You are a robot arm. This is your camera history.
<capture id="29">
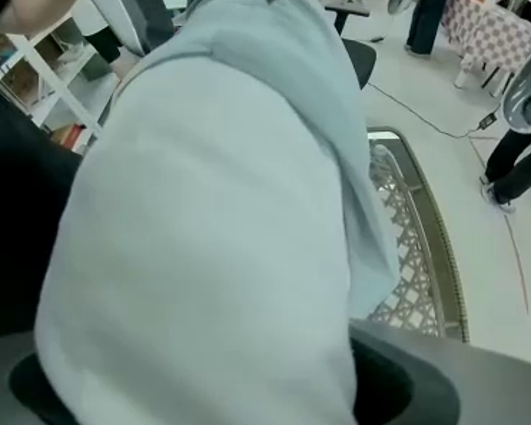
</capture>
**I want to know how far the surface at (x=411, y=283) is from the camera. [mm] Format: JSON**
{"answer_mm": 381}

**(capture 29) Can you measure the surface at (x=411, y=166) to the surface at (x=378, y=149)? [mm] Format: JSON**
{"answer_mm": 88}

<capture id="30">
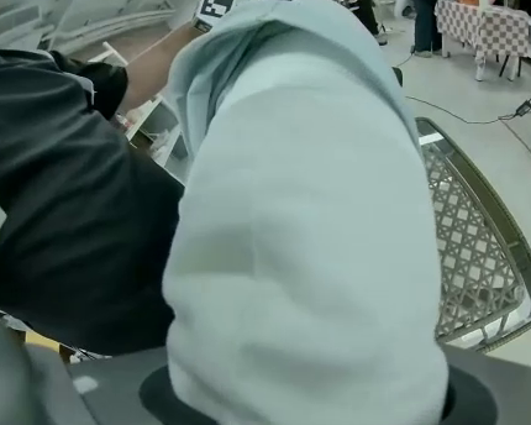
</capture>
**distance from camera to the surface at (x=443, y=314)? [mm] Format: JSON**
{"answer_mm": 215}

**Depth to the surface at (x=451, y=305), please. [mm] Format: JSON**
{"answer_mm": 214}

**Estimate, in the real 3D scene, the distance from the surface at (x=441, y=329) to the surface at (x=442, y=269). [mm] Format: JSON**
{"answer_mm": 122}

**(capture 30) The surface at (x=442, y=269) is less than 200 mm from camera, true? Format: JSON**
{"answer": false}

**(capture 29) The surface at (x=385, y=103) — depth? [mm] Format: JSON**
{"answer_mm": 1533}

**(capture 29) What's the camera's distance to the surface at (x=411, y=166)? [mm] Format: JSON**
{"answer_mm": 484}

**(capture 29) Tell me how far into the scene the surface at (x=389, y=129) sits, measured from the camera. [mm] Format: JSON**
{"answer_mm": 520}

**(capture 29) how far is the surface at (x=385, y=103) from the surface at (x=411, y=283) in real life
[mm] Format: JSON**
{"answer_mm": 1639}

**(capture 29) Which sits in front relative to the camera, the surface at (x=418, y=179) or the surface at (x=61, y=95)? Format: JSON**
{"answer": "surface at (x=418, y=179)"}

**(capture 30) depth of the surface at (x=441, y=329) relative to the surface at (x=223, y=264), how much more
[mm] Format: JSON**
{"answer_mm": 134}

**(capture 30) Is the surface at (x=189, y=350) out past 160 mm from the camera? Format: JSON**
{"answer": false}

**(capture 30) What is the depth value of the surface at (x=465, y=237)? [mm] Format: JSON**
{"answer_mm": 252}

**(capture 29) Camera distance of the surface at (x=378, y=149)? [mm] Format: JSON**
{"answer_mm": 512}

